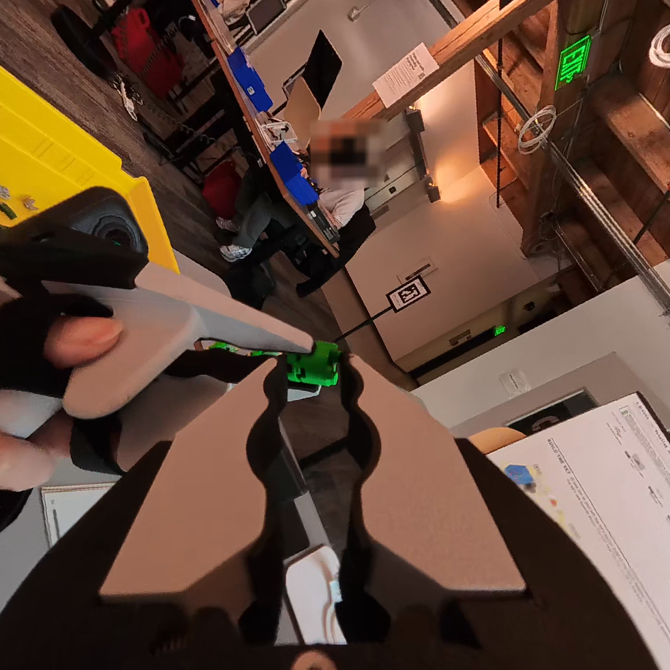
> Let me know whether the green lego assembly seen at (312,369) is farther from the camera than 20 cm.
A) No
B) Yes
A
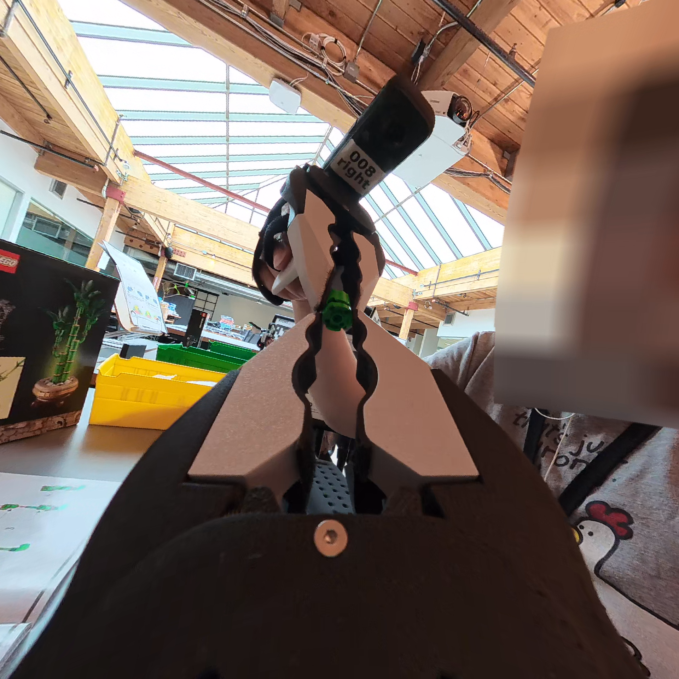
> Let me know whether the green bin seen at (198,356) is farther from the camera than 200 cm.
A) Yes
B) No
B
